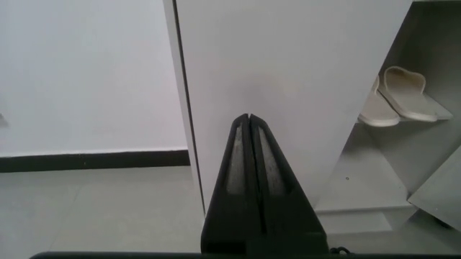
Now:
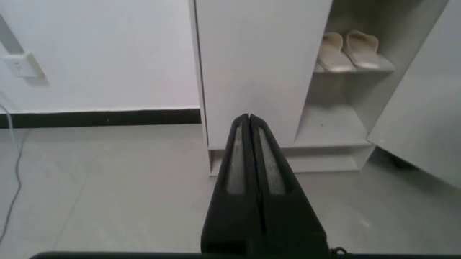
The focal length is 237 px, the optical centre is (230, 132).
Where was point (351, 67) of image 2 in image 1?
[397, 121]
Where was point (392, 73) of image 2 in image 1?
[446, 121]
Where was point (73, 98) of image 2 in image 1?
[39, 140]
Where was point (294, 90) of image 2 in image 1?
[319, 154]
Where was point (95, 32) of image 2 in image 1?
[59, 66]
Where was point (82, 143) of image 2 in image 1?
[52, 193]
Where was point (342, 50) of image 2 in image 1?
[378, 91]
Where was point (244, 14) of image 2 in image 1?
[251, 63]
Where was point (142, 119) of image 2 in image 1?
[125, 162]
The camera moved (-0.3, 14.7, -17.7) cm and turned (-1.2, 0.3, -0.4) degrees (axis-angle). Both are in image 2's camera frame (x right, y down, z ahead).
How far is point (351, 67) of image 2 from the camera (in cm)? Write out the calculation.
Same point in image 1: (397, 121)
Lens distortion: small
With the camera's turn undone = (397, 121) rotated by (1.2, -0.3, 0.4) degrees = (395, 117)
Shift in y = 117 − 67 = 50 px
Pixels from centre = 117 − 132 = -15 px
Depth = (focal length × move down − pixels from centre × move ahead) / shift = (237 × 14.7 − (-15) × (-17.7)) / 50 = (3483.9 − 265.5) / 50 = 3218.4 / 50 = 64.4 cm
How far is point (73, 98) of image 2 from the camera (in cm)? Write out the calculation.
Same point in image 1: (39, 140)
Lens distortion: small
With the camera's turn undone = (39, 140) rotated by (1.2, -0.3, 0.4) degrees = (37, 134)
Shift in x = 37 − 73 = -36 px
Pixels from centre = 37 − 230 = -193 px
Depth = (focal length × move right − pixels from centre × move ahead) / shift = (237 × (-0.3) − (-193) × (-17.7)) / (-36) = (-71.1 − 3416.1) / (-36) = -3487.2 / (-36) = 96.9 cm
